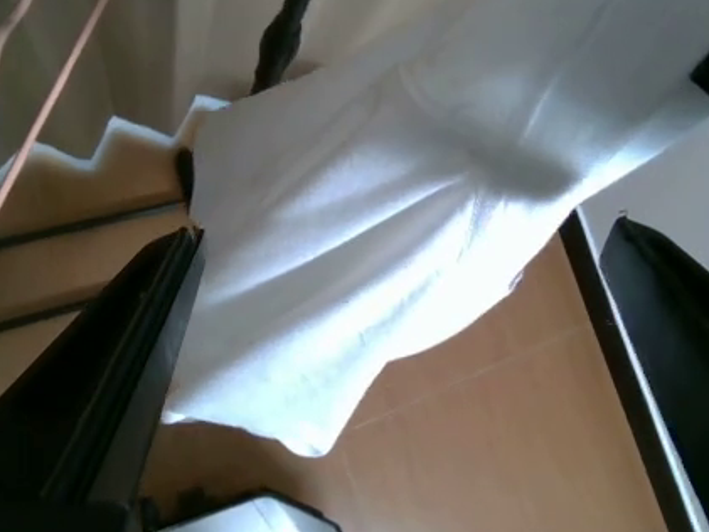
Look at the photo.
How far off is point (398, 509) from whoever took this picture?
I'd estimate 127.8 cm.

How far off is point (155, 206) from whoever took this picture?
I'd estimate 124.3 cm.

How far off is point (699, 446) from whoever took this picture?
I'd estimate 14.0 cm.

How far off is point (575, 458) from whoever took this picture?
I'd estimate 149.0 cm.

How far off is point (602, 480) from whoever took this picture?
I'd estimate 150.4 cm.

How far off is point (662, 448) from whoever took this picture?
I'd estimate 146.4 cm.

